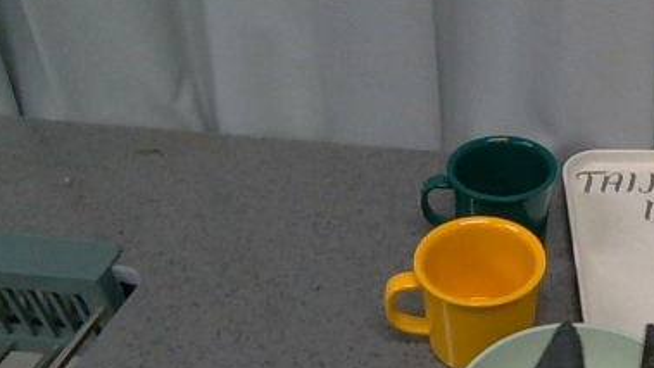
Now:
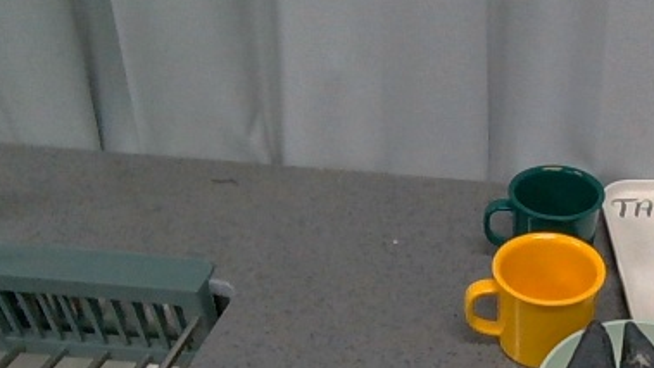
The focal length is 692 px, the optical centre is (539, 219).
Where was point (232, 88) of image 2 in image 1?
[153, 48]
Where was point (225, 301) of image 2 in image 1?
[130, 289]
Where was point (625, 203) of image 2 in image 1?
[592, 175]
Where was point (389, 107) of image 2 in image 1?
[326, 69]
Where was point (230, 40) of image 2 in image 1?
out of view
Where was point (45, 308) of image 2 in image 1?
out of view
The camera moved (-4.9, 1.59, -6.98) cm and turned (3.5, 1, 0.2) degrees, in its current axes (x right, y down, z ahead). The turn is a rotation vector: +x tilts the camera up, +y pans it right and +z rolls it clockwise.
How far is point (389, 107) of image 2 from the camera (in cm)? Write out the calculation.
Same point in image 1: (326, 69)
Lens distortion: small
Without the rotation = (326, 69) rotated by (-3.5, -1, -0.2) degrees = (315, 113)
Disparity in x = 315 − 389 = -74 px
Pixels from centre = 315 − 539 = -224 px
Depth = (focal length × move right − pixels from centre × move ahead) / disparity = (692 × (-4.9) − (-224) × (-6.98)) / (-74) = (-3390.8 − 1563.52) / (-74) = -4954.32 / (-74) = 67.0 cm
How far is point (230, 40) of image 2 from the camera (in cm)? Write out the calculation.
Same point in image 1: out of view, so can't triangulate
Depth by eye ≈ 64.3 cm
